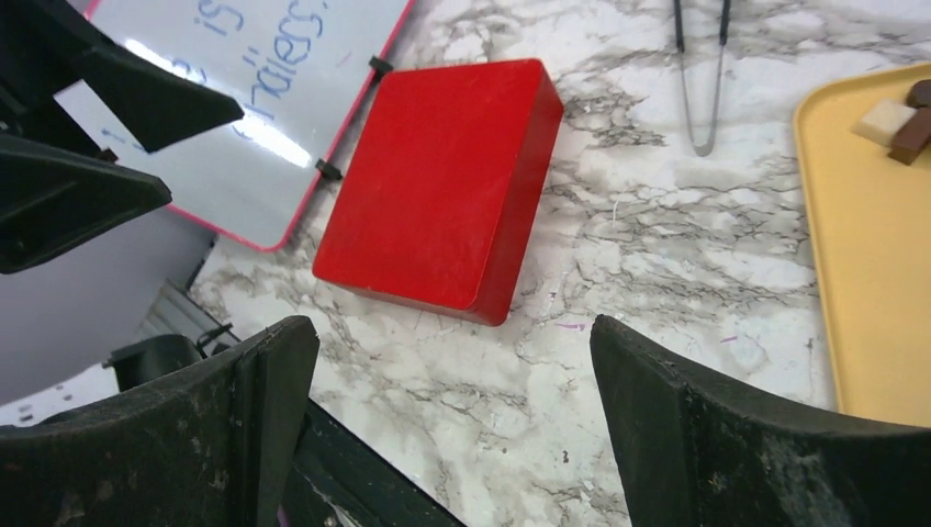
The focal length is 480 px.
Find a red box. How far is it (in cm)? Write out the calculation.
Pixel: (432, 220)
Endpoints: (406, 304), (472, 65)
Apparent size = sqrt((472 - 406)**2 + (304 - 65)**2) = 248 px
Real size ~ 24.8 cm
Depth = focal length * real size / apparent size = 480 * 24.8 / 248 = 48.0 cm
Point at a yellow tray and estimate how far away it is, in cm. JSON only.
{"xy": [867, 192], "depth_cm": 34.2}
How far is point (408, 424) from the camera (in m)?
0.46
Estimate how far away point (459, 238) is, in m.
0.42
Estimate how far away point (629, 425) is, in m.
0.11
